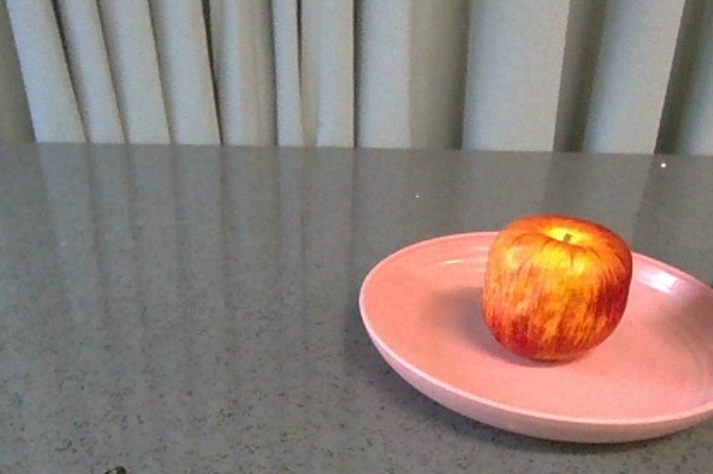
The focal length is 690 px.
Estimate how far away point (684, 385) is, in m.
0.327
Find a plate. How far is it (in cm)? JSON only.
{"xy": [681, 356], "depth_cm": 34.9}
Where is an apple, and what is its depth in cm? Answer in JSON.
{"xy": [559, 272], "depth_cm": 30.6}
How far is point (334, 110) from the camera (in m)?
0.697
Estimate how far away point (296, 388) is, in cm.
32.6
